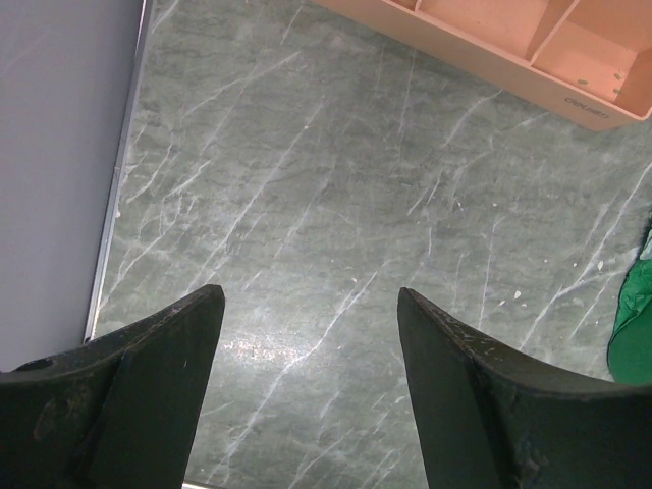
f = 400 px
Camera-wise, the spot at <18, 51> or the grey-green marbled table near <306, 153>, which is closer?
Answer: the spot at <18, 51>
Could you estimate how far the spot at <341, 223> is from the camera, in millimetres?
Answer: 300 mm
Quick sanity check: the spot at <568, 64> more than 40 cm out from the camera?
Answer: no
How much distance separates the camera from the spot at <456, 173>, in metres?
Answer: 0.296 m
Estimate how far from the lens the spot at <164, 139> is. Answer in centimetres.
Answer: 29.2 cm
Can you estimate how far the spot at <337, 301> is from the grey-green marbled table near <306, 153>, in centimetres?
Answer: 11.3 cm
